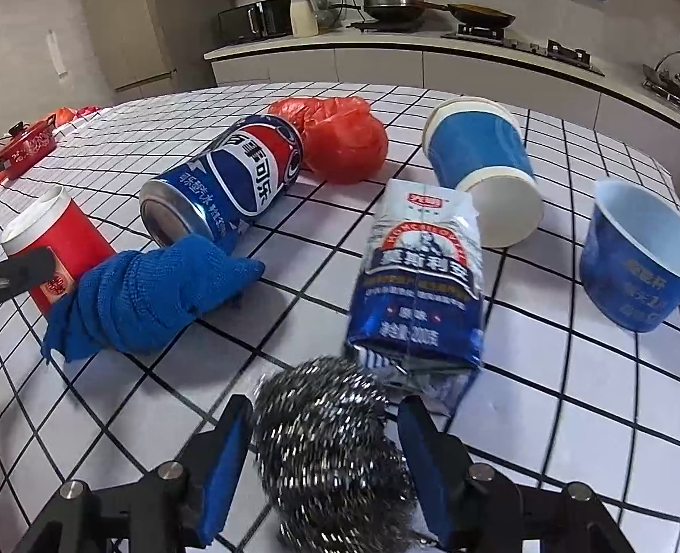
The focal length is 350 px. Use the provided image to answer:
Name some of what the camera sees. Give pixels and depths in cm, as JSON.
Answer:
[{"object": "steel-wool scourer", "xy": [332, 484], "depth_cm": 7.9}]

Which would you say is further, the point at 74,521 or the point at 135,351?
the point at 135,351

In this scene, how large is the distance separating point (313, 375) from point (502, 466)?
8.2 centimetres

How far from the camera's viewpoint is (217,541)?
96 millimetres

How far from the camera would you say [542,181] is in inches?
9.45

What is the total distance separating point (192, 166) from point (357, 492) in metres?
0.180

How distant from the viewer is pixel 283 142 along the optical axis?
0.707 ft

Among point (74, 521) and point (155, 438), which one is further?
point (155, 438)

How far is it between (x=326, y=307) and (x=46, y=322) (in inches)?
8.29

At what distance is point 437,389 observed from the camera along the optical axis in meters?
0.116

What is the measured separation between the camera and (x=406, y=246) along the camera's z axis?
0.131m

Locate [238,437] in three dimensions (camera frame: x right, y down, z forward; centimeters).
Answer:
(-2.9, 4.5, 8.8)

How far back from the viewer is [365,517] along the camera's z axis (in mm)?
78

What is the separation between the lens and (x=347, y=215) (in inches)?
8.78

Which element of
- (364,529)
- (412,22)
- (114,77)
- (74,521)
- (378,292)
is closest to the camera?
(74,521)

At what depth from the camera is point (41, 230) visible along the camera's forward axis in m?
0.128

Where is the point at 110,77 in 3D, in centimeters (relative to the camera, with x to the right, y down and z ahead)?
(-157.6, -147.9, 179.1)

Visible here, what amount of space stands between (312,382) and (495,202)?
0.136 meters
